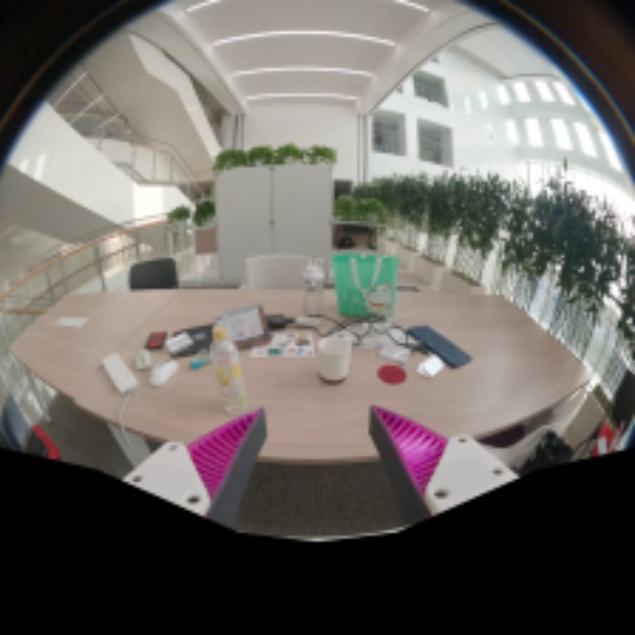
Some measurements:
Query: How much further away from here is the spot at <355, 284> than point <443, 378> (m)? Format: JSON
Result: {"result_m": 0.312}
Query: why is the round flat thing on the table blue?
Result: it's not blue, the round flat thing on the table is red.
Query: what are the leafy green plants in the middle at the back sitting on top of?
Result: they're on top of the tall white cabinet.
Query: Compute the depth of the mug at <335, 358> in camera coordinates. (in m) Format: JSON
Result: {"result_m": 0.629}
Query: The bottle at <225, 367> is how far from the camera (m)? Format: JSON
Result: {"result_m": 0.483}
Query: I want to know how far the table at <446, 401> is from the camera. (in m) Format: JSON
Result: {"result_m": 0.590}
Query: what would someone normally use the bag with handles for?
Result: carrying things around
